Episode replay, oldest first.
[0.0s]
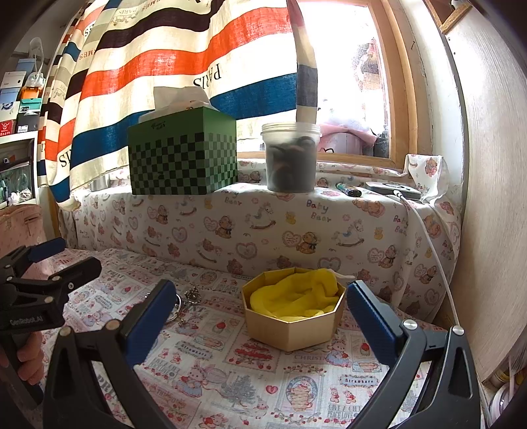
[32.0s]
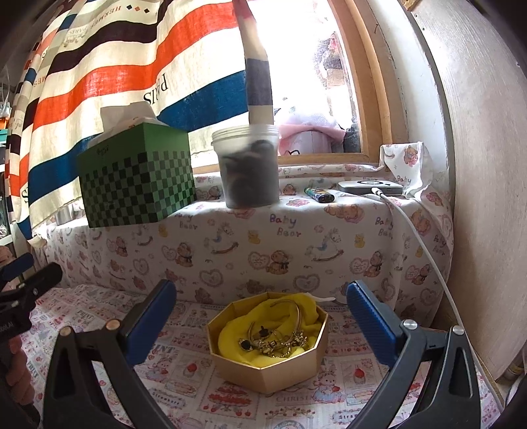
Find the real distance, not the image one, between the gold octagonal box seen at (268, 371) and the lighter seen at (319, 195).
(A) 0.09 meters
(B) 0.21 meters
B
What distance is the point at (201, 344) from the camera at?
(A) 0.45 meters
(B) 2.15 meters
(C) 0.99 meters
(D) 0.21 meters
D
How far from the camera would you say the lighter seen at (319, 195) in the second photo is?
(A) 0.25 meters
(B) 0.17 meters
A
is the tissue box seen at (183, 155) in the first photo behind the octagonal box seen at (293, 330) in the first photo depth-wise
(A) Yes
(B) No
A
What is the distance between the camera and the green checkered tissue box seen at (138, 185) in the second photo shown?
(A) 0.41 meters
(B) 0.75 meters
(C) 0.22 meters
C
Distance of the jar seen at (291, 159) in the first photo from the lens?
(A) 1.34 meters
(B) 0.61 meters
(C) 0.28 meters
C
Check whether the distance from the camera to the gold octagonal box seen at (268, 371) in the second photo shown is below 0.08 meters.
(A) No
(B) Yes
A
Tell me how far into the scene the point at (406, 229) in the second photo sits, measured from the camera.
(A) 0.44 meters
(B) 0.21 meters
B
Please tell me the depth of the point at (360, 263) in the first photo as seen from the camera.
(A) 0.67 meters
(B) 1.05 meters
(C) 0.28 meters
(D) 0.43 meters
C
